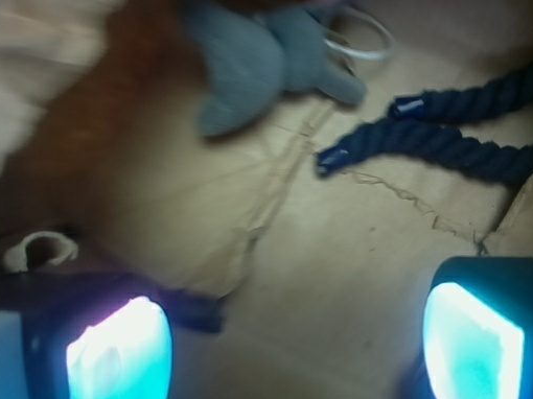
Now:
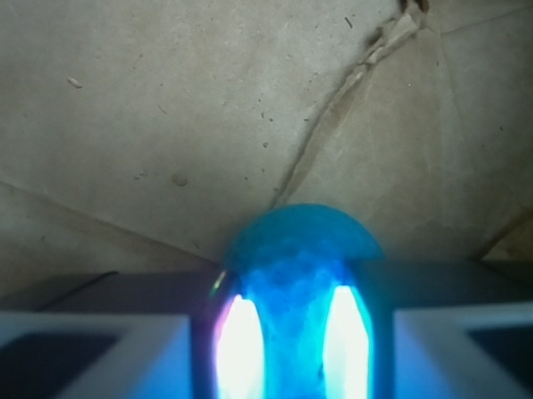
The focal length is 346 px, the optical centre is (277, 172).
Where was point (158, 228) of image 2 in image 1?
[358, 367]
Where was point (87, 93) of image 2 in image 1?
[330, 302]
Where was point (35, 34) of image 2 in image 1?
[309, 275]
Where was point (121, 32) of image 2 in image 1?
[347, 275]
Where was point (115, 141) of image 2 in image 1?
[342, 324]
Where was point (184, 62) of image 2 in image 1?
[375, 288]
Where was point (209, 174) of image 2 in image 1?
[385, 342]
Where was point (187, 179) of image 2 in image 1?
[374, 343]
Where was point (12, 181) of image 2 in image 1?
[292, 341]
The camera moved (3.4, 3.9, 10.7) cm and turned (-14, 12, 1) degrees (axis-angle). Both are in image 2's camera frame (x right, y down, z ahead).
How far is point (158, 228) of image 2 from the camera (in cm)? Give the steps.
Match in image 1: (358, 367)
Lens distortion: too large to triangulate
Estimated depth ≈ 8.4 cm
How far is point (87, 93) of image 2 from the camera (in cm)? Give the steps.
Match in image 1: (330, 302)
Lens distortion: small
With the camera's turn undone = (330, 302) rotated by (14, -12, -1) degrees = (257, 211)
Shift in x = 257 - 87 = 170 px
Pixels from centre = 257 - 277 = -20 px
Depth = (focal length * move right - pixels from centre * move ahead) / shift = (346 * 3.4 - (-20) * 10.7) / 170 = (1176.4 - (-214)) / 170 = 1390.4 / 170 = 8.2 cm
